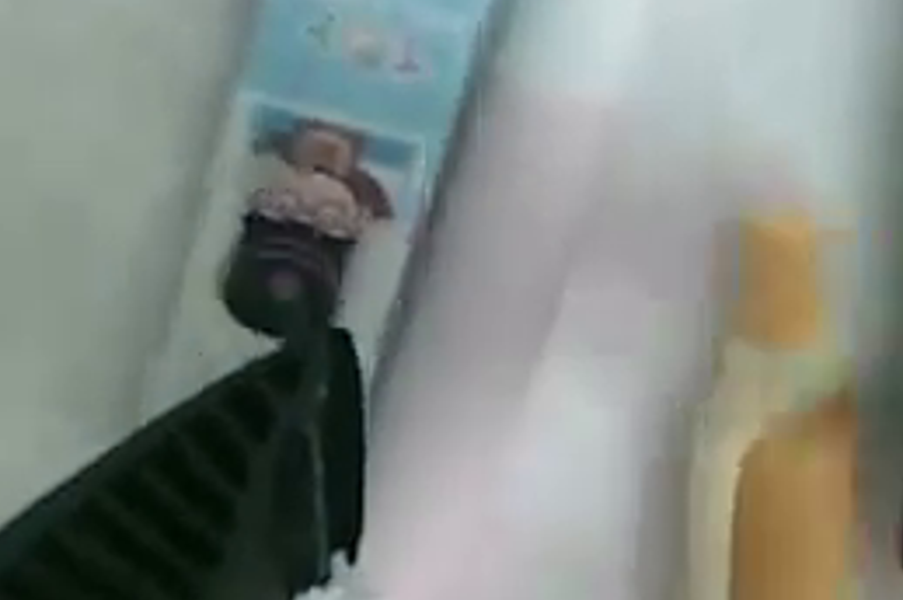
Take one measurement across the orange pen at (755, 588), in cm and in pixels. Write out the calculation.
Actual size ~ 1.4 cm
Edges: (687, 590), (857, 587)
Size in pixels = sqrt((857 - 687)**2 + (590 - 587)**2) = 170 px
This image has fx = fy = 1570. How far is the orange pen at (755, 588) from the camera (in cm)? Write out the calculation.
Depth = focal length * actual size / size in pixels = 1570 * 1.4 / 170 = 12.9 cm
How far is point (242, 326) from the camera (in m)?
0.126
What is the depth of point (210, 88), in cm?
12.8
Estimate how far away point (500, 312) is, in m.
0.126
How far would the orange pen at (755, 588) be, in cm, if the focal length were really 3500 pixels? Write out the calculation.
Depth = focal length * actual size / size in pixels = 3500 * 1.4 / 170 = 28.8 cm
